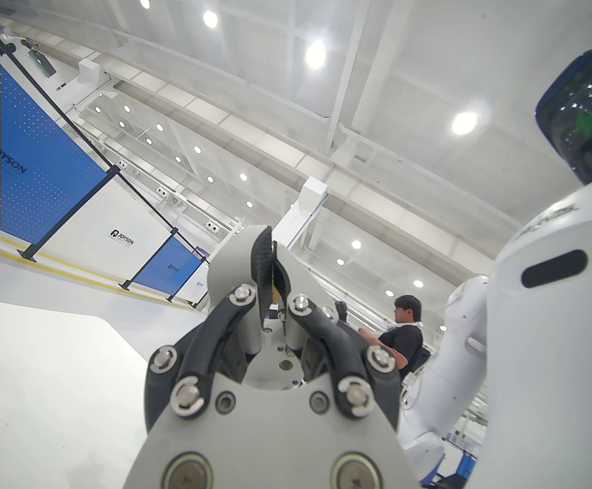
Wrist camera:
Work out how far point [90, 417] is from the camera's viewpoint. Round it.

32 cm

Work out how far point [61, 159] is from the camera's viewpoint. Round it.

171 cm

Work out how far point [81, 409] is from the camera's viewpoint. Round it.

32 cm

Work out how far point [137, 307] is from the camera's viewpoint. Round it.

288 cm

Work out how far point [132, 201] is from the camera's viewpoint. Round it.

256 cm

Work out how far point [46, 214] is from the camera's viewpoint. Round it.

183 cm

